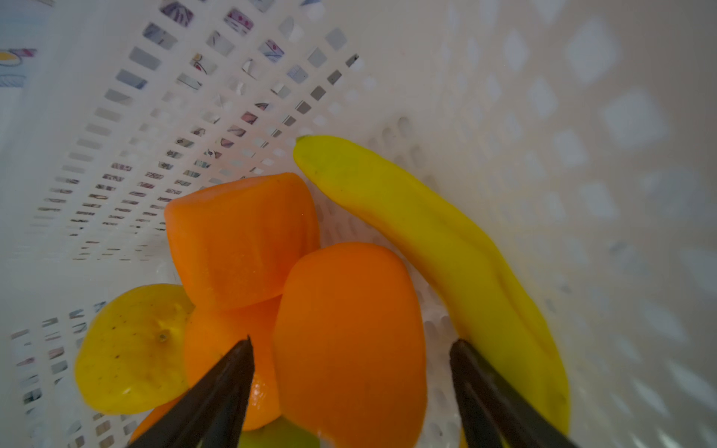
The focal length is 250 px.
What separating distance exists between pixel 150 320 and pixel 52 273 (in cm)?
11.5

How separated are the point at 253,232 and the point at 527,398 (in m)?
0.109

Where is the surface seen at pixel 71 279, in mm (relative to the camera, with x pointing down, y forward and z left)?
(48, 196, 218)

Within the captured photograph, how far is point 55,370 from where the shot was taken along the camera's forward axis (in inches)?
7.25

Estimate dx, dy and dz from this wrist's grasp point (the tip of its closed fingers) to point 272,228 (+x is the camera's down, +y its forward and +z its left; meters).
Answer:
(-0.045, 0.011, 0.034)

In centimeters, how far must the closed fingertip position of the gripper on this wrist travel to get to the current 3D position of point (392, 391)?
2.3

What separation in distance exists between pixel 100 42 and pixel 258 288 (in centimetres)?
9.9

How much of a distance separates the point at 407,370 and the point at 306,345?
32mm

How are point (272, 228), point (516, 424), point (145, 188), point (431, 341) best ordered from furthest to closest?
point (145, 188)
point (431, 341)
point (272, 228)
point (516, 424)

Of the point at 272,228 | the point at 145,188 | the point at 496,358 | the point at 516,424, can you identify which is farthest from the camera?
the point at 145,188

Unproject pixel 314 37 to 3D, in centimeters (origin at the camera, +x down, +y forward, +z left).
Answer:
(-6.7, 10.1, 1.4)

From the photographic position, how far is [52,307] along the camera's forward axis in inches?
7.48

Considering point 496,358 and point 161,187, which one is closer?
point 496,358

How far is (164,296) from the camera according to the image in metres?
0.156

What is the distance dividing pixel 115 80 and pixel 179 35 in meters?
0.033

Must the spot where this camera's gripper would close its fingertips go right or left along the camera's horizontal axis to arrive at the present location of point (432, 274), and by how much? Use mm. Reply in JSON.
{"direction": "right", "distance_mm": 30}

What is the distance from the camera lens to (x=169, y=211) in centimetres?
10.3

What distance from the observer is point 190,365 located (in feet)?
0.404

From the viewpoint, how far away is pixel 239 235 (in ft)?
0.330

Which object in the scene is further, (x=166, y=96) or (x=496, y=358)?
(x=166, y=96)

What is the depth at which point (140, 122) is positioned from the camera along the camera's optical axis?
11.6 centimetres

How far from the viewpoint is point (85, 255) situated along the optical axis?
0.188m

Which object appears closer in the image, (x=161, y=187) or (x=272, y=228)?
(x=272, y=228)

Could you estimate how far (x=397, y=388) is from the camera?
76 millimetres

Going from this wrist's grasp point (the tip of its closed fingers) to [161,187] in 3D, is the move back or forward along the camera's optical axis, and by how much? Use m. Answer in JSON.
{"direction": "forward", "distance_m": 0.063}

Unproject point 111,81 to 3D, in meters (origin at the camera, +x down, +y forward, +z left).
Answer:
(-0.048, 0.098, 0.093)

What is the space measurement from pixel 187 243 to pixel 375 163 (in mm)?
81
